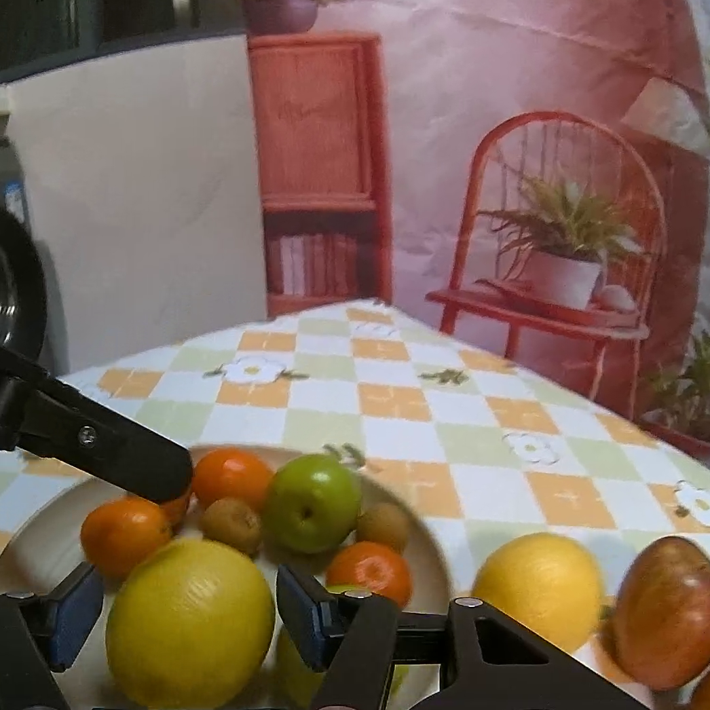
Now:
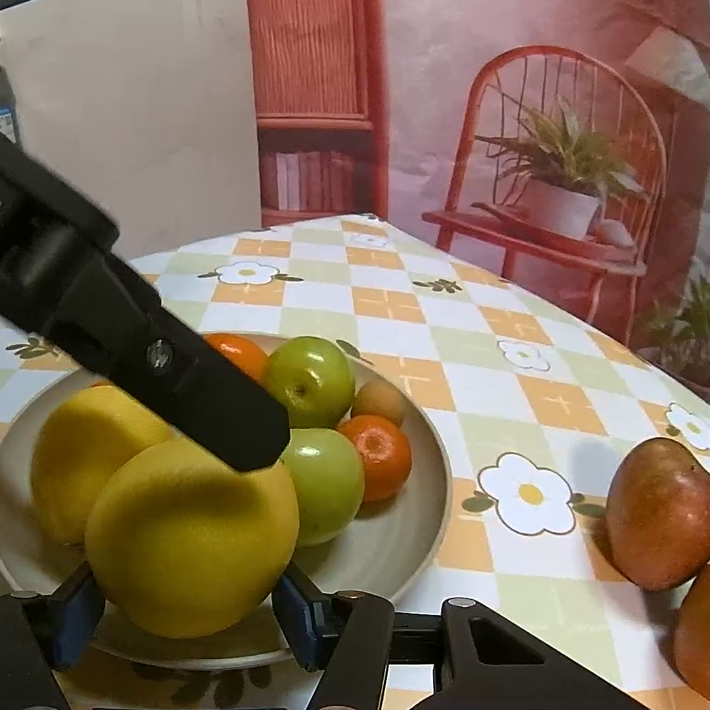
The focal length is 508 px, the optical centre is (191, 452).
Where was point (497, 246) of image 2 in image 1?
[501, 322]
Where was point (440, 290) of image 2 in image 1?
[447, 381]
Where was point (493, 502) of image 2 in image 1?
hidden
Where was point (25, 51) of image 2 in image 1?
[36, 124]
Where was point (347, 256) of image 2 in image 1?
[352, 349]
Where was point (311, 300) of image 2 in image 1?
[316, 400]
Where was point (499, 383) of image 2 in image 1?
[506, 483]
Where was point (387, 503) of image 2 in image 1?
hidden
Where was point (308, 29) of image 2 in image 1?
[311, 106]
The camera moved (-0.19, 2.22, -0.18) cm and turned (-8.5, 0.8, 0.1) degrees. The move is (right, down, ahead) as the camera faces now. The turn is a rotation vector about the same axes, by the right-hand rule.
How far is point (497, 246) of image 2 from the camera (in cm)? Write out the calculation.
In image 1: (501, 322)
Lens distortion: too large to triangulate
Depth by eye ≈ 69.6 cm
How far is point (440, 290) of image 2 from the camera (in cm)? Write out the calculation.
In image 1: (447, 381)
Lens distortion: too large to triangulate
Depth by eye ≈ 38.8 cm
